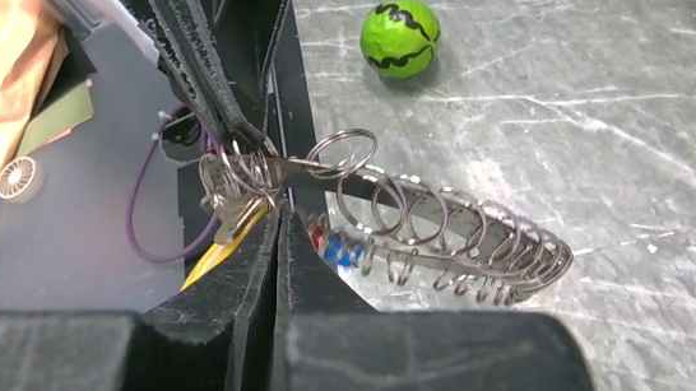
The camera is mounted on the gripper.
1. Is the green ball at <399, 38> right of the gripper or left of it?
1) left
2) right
2
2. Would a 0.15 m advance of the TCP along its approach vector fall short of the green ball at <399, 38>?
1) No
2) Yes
2
